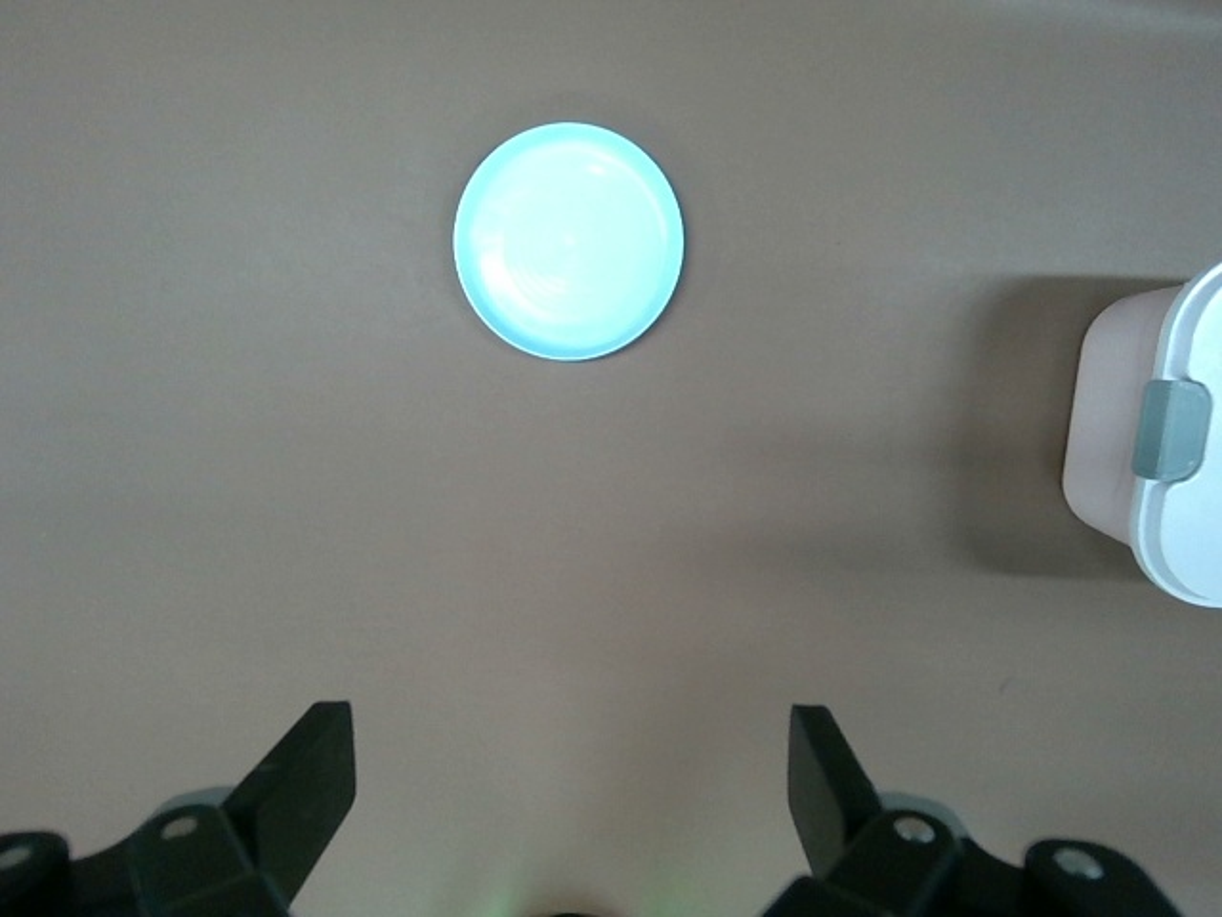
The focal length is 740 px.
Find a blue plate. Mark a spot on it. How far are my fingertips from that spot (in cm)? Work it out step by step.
Where the fingertips would meet: pixel (570, 746), depth ≈ 16.4 cm
Blue plate: pixel (569, 220), depth ≈ 60.2 cm
Ahead = object depth − fingertip depth = 60.2 − 16.4 = 43.8 cm
Right of the fingertips ≈ -2.8 cm
Down from the fingertips ≈ -26.2 cm
Distance = √(ahead² + right² + down²) = √(43.8² + (-2.8)² + (-26.2)²) = 51.1 cm
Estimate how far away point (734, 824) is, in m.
0.697
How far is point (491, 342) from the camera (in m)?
0.627
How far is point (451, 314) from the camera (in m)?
0.623
